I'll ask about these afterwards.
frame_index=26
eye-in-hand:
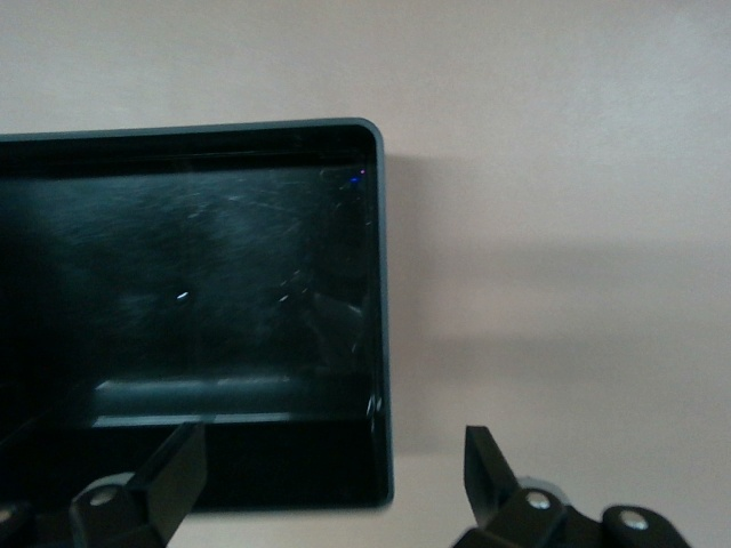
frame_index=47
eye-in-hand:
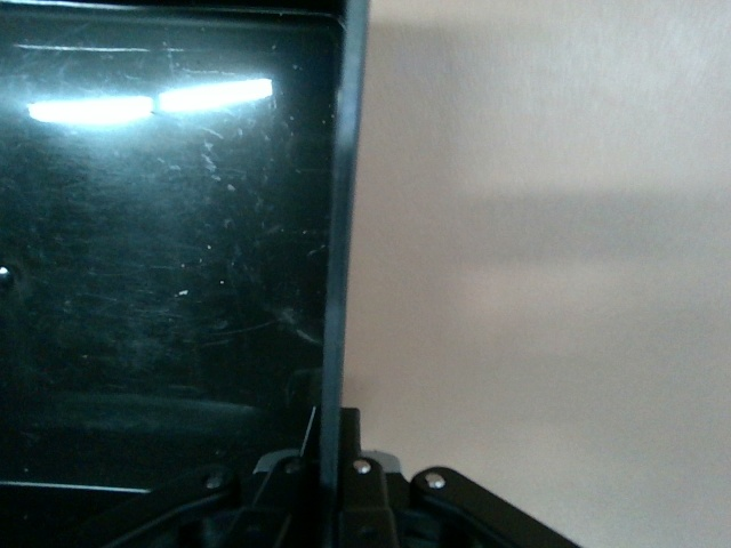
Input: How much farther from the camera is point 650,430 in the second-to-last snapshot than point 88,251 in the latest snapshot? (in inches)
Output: 7.2
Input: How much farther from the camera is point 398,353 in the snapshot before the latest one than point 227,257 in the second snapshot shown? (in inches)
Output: 6.8
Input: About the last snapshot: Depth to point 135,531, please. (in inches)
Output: 3.7
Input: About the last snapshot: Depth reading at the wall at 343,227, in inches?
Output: 3.8
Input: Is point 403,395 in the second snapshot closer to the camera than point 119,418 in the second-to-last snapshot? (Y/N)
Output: Y.
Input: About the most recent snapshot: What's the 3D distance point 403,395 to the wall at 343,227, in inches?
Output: 5.1
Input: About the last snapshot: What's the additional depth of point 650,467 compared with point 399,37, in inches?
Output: 1.8
